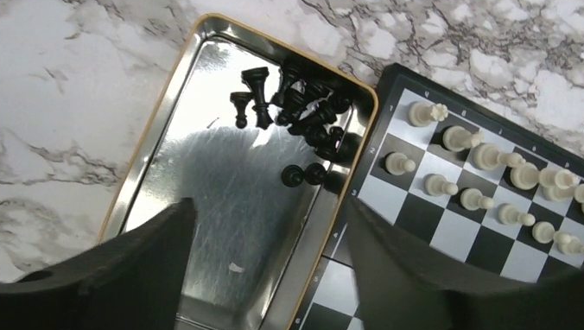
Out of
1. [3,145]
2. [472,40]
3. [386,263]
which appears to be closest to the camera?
[386,263]

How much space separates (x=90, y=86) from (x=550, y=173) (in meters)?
0.31

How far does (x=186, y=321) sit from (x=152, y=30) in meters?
0.20

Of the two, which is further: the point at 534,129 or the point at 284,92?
the point at 534,129

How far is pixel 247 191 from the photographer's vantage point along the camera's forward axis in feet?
0.85

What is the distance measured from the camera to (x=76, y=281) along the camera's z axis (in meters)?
0.07

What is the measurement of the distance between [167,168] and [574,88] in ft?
1.04

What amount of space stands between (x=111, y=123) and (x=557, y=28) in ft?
1.12

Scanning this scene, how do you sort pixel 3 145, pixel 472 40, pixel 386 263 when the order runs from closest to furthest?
pixel 386 263, pixel 3 145, pixel 472 40

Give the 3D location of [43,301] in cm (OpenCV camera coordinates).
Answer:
(-3.7, 2.0, 5.5)

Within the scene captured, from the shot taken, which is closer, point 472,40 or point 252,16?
point 252,16

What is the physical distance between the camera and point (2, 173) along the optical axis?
0.774ft

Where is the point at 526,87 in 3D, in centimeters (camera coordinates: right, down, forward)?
(18.3, -6.0, 29.0)

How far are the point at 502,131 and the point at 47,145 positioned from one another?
1.026 ft

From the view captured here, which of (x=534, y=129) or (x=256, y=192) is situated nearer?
(x=256, y=192)

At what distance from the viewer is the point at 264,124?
25.3cm

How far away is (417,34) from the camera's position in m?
0.27

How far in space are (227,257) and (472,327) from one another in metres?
0.22

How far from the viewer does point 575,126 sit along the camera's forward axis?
0.983 feet

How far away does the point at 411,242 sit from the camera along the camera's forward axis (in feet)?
0.32

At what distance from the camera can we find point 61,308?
6.0cm

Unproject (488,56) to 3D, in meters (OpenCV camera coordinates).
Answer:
(0.149, -0.082, 0.283)

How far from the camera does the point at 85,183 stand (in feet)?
0.80
